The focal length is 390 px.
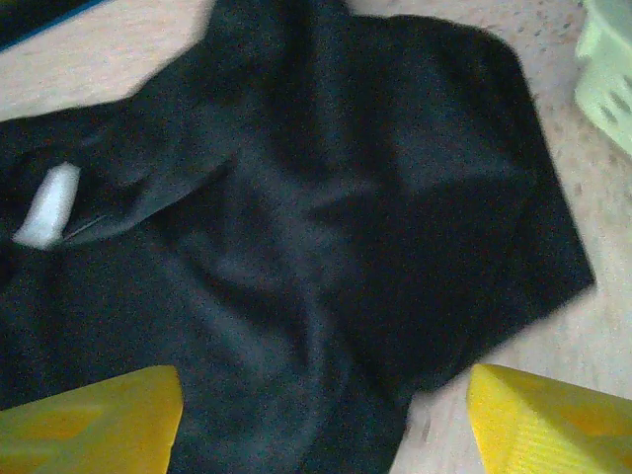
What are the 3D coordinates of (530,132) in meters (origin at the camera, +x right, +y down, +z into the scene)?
(0.086, -0.044, 0.155)

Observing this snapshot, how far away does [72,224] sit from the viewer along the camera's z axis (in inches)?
9.52

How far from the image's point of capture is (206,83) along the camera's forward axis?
0.206 meters

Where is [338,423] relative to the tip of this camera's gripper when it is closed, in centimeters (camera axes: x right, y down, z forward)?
(0.9, 5.6, 9.8)

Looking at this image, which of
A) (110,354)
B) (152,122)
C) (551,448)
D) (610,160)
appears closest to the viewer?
(551,448)

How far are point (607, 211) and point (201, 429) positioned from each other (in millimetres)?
233

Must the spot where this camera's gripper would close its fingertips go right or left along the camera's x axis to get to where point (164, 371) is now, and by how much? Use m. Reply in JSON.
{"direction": "left", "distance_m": 0.036}

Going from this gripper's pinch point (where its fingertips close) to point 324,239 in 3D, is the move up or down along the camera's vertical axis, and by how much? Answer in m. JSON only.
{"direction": "up", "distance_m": 0.035}

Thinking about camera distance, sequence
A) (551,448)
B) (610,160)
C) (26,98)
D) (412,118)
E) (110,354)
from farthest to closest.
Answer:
(26,98) → (110,354) → (412,118) → (610,160) → (551,448)

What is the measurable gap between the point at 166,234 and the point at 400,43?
0.541ft

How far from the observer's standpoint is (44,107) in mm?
280

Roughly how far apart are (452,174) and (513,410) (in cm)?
11.3

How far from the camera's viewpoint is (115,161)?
0.777 feet

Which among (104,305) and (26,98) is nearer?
(104,305)

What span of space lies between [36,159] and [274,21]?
20.9 centimetres

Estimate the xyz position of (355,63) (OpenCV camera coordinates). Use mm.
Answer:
(18, -83, 181)

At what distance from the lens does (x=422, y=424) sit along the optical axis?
0.587 feet

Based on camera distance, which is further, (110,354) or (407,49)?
(110,354)

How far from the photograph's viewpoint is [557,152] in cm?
15.2

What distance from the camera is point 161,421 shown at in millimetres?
84

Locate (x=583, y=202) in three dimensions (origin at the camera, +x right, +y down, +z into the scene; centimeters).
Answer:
(10.4, -1.5, 14.9)

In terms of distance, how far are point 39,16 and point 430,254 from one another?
316 mm

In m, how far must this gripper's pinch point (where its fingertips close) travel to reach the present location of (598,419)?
0.055

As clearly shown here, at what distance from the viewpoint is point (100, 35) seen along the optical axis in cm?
25.3

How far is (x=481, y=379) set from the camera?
0.281 feet

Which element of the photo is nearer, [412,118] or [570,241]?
[570,241]

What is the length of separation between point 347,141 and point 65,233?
0.631ft
